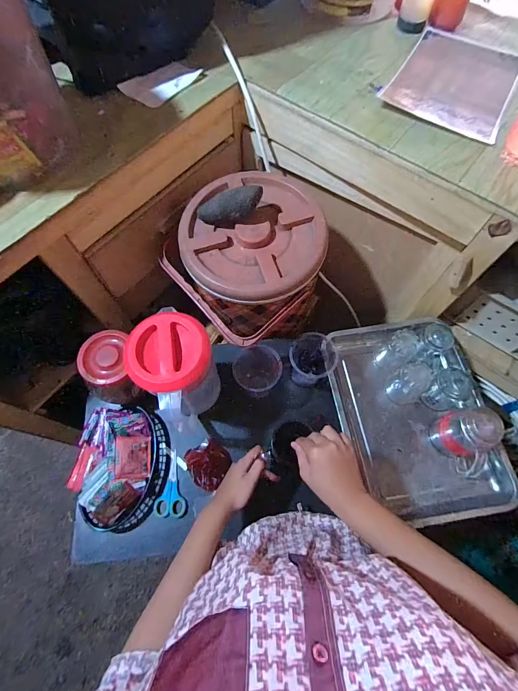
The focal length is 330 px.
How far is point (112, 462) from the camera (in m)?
0.58
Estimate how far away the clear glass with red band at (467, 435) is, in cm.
60.6
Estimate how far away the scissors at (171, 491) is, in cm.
62.8
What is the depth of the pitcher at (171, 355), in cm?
59.1
